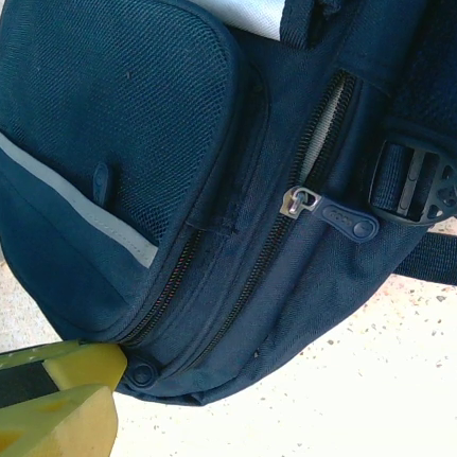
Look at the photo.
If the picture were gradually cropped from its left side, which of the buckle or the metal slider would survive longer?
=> the buckle
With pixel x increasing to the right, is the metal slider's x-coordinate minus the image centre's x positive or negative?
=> positive
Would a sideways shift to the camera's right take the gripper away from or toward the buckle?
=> toward
